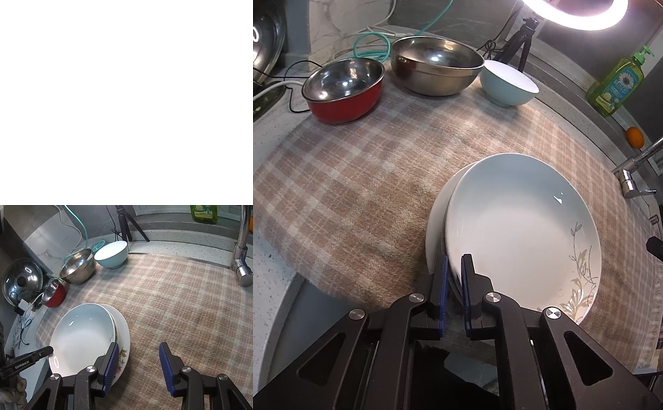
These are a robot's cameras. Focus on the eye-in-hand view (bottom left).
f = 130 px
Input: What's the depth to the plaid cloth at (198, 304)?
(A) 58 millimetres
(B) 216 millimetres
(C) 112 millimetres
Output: B
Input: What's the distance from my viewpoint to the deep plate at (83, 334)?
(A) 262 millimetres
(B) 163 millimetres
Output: A
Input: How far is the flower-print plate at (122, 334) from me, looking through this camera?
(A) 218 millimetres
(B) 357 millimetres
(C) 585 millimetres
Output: A
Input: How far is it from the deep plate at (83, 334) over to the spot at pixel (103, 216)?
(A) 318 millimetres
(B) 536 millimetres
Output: B
